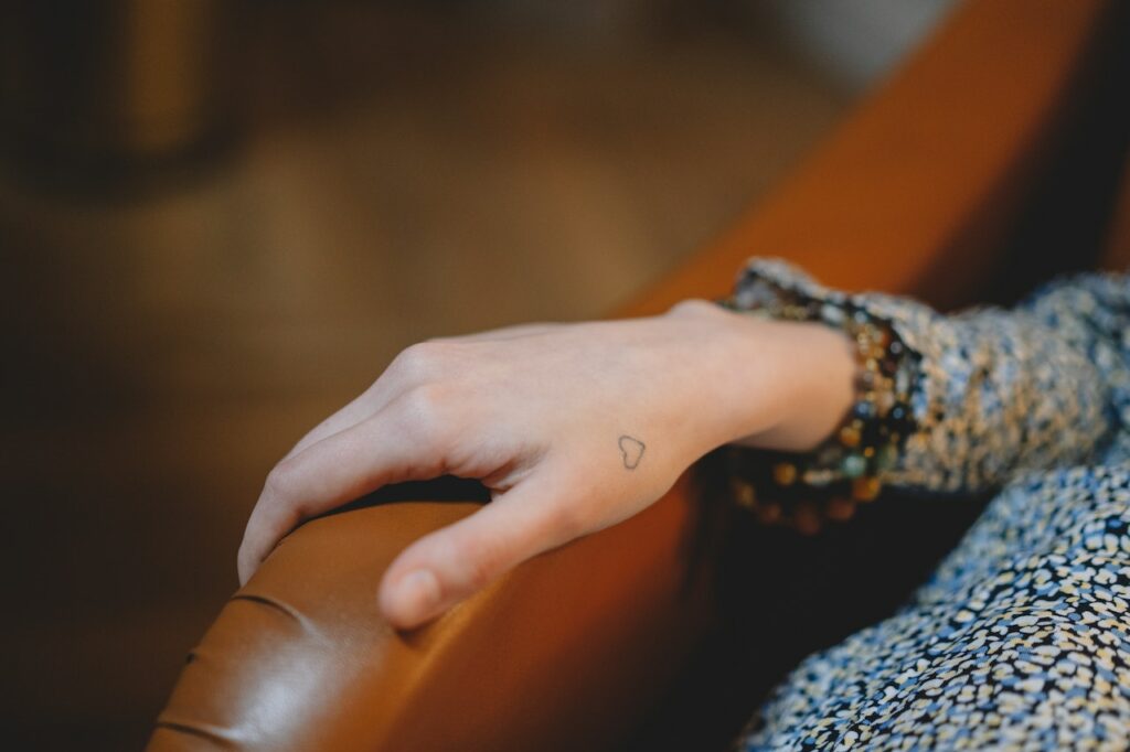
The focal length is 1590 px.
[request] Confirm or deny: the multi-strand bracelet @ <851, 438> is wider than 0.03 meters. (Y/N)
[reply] Y
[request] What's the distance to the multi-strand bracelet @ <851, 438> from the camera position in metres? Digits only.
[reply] 0.514
